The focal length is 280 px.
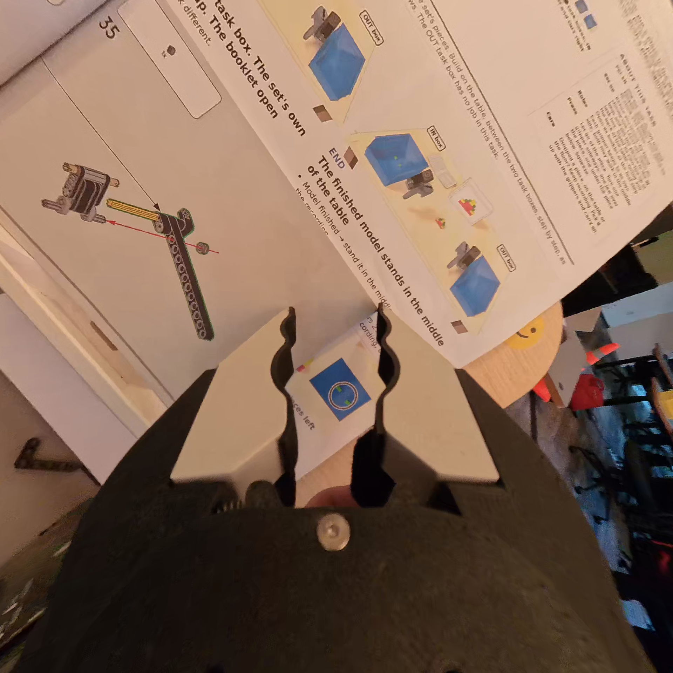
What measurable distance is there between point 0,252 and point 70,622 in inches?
6.56

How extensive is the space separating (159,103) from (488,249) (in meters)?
0.18

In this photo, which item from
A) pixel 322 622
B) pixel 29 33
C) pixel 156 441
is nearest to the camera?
pixel 322 622

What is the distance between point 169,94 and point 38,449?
0.29 meters

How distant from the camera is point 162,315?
14.8 centimetres

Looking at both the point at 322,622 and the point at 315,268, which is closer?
the point at 322,622

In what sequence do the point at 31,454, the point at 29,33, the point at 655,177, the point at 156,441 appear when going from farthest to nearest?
the point at 31,454 > the point at 655,177 > the point at 29,33 > the point at 156,441

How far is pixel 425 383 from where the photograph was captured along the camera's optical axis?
87mm

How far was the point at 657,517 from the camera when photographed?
2225mm

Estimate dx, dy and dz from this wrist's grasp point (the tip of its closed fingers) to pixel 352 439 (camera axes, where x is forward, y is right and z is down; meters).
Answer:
(0.013, 0.009, 0.075)

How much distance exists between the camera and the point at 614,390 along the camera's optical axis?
158.67 inches

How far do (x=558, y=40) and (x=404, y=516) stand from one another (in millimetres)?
247

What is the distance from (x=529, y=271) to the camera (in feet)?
0.51

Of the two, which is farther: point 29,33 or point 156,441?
point 29,33

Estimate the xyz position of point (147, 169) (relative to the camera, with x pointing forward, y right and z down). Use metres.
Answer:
(0.137, -0.092, -0.081)

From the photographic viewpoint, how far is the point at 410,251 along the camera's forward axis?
0.15 meters

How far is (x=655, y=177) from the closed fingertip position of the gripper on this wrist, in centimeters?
22.1

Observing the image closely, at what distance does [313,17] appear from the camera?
13.5 cm

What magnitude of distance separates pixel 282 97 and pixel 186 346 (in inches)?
5.29

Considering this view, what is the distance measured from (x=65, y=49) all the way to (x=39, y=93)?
2.3 centimetres

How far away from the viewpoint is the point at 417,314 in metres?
0.16

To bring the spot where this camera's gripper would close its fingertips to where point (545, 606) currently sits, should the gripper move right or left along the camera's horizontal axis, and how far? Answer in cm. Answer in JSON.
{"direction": "right", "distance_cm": 3.0}

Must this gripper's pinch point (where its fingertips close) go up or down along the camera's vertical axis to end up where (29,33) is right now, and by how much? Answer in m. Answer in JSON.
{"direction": "up", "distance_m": 0.114}

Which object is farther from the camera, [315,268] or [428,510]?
[315,268]

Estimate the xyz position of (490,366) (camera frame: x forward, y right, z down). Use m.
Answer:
(0.163, 0.089, 0.017)

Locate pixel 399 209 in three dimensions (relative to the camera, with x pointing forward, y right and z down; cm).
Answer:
(14.8, 3.3, -6.6)

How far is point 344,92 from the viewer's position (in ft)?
0.46
